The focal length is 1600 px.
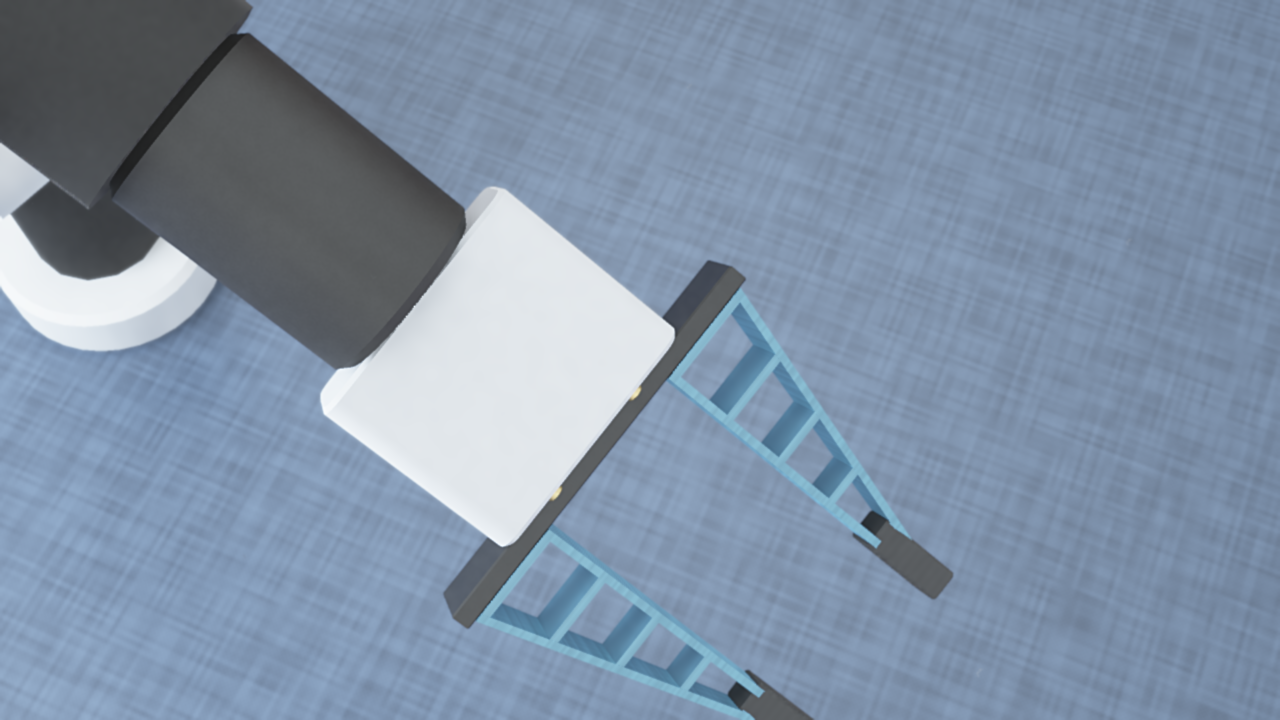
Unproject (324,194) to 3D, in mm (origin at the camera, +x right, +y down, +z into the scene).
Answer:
(-77, -40, 389)

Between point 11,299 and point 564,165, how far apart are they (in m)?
0.29

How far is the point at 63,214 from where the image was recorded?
0.74 metres

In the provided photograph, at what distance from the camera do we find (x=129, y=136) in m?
0.37

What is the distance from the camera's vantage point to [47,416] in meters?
0.80

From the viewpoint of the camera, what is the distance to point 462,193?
85.3 centimetres

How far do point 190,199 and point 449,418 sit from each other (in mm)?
85

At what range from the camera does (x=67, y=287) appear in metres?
0.79

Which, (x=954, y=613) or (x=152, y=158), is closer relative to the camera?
(x=152, y=158)

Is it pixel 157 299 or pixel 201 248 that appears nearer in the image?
pixel 201 248

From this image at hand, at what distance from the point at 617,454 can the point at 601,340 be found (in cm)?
37.0

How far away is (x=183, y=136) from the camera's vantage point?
0.38 metres

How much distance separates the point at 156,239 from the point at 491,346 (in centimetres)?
44.0

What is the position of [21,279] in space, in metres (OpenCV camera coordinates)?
(-0.306, -0.040, 0.792)

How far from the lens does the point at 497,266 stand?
41.2 centimetres

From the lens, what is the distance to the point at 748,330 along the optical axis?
0.45 meters

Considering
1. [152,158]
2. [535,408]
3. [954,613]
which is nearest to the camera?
[152,158]

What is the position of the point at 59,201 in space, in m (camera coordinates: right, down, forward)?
(-0.264, -0.072, 0.728)

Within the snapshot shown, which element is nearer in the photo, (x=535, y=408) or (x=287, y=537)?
(x=535, y=408)

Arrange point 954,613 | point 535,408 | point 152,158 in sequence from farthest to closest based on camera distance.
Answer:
point 954,613
point 535,408
point 152,158

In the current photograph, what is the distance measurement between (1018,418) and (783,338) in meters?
0.12

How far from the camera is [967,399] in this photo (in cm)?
79.9

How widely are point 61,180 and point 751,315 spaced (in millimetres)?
179
